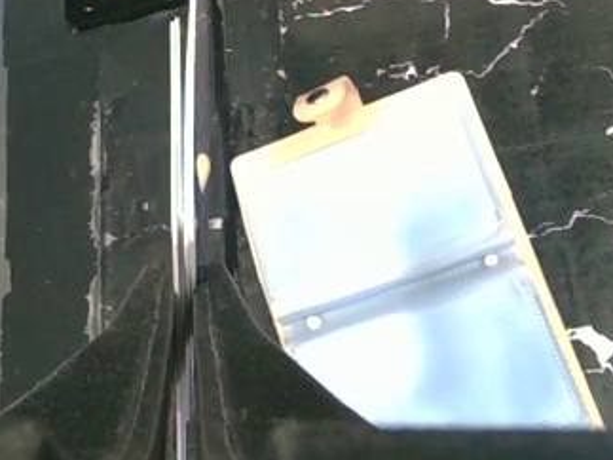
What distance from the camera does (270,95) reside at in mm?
372

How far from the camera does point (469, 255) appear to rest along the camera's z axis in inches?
12.65

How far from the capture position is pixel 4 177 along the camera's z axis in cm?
40.8

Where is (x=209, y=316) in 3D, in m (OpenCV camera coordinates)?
(-0.013, 0.012, 0.111)

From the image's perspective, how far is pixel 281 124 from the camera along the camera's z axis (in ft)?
1.20

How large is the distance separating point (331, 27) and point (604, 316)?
0.16 meters

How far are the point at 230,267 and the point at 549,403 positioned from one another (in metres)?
0.14

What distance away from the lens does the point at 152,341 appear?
10.1cm

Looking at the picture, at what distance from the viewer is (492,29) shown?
34.4 cm

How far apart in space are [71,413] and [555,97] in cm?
28.7

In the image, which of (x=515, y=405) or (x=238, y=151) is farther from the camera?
(x=238, y=151)

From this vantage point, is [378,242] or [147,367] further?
[378,242]

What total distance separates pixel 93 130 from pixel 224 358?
0.32 meters

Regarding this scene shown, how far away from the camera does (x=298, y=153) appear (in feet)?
1.14

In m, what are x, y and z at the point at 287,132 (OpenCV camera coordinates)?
(-0.009, -0.043, 0.365)

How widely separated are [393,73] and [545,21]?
62 mm

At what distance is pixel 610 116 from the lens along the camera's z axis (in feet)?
1.06

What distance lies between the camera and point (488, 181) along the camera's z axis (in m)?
0.33

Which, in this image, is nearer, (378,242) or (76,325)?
(378,242)

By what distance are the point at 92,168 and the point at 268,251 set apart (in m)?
0.11

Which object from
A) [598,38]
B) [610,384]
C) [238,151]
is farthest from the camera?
[238,151]

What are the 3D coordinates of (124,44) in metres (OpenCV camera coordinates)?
(-0.092, -0.093, 0.402)

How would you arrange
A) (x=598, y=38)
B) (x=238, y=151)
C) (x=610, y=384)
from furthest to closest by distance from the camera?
(x=238, y=151) → (x=598, y=38) → (x=610, y=384)
